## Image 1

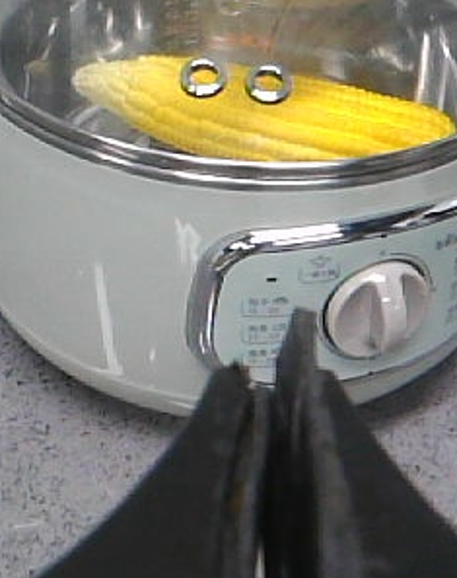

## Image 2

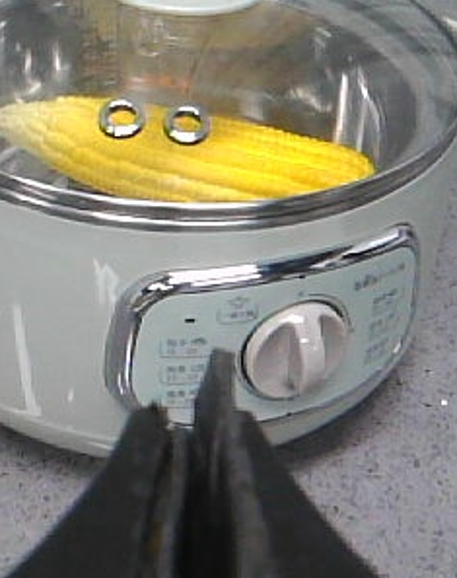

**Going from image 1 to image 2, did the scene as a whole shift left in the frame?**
yes

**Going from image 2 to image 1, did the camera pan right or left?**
left

